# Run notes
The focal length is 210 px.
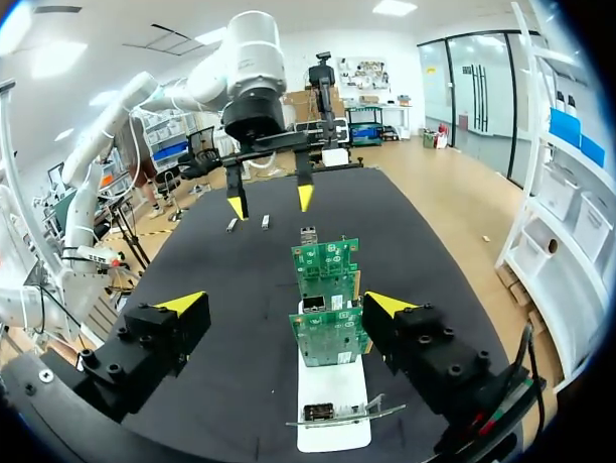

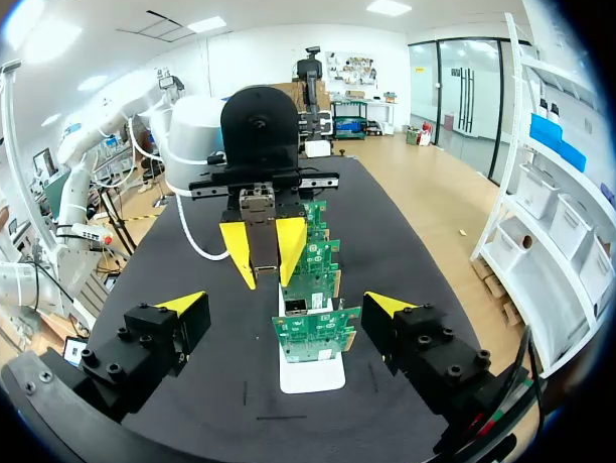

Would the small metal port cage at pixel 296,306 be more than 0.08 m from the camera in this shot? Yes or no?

Yes

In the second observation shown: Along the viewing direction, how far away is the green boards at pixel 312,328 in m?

Looks like 0.16 m.

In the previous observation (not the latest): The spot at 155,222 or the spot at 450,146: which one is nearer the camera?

It's the spot at 155,222.

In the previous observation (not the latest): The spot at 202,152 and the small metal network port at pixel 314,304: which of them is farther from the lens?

The spot at 202,152, I'd say.

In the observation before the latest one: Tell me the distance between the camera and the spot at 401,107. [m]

About 3.27 m.

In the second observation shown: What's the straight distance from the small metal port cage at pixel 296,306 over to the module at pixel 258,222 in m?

Roughly 0.07 m.

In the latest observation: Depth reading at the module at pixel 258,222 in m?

The depth is 0.15 m.

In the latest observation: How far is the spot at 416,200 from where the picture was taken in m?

It's about 1.88 m away.

